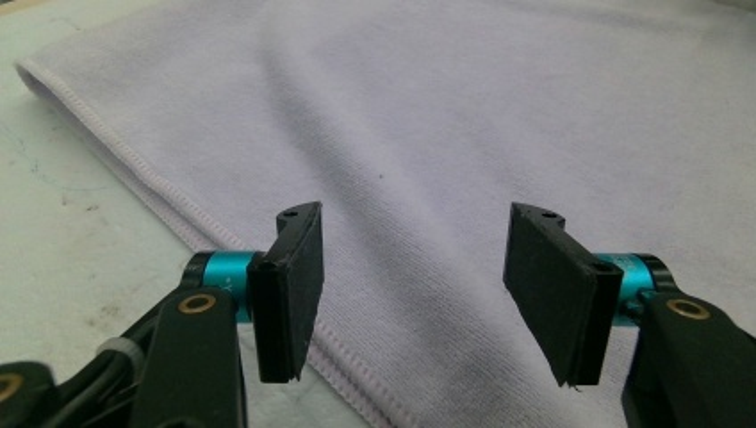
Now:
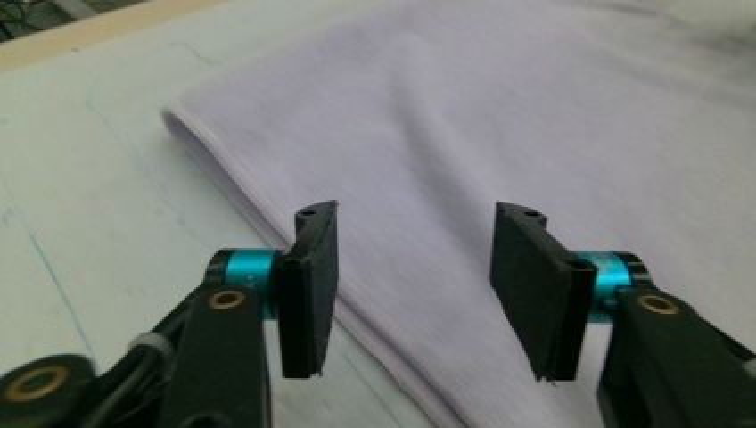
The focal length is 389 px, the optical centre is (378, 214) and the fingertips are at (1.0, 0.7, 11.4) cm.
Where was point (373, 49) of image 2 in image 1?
[249, 4]
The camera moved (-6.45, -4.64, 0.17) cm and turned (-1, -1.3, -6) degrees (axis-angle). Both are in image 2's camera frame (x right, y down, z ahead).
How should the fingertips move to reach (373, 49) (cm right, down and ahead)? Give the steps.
Same point in image 1: (249, 4)
Lens distortion: small
Without the rotation = (249, 4) rotated by (1, 1.3, 6) degrees = (280, -15)
Disparity in x = 280 - 373 = -93 px
Pixels from centre = 280 - 378 = -98 px
Depth = (focal length * move right - pixels from centre * move ahead) / disparity = (389 * (-6.45) - (-98) * 0.17) / (-93) = (-2509.05 - (-16.66)) / (-93) = -2492.39 / (-93) = 26.8 cm
Right of the camera = (x - centre x) * depth / focal length = (373 - 378) * 26.8 / 389 = -0.3 cm
Down from the camera = (y - centre y) * depth / focal length = (49 - 214) * 26.8 / 389 = -11.4 cm
From the fingertips = (right, down, depth) - fingertips = (-0.3, -11.4, 26.8) - (1.0, 0.7, 11.4) = (-1.3, -12.1, 15.4) cm
Between the fingers? no
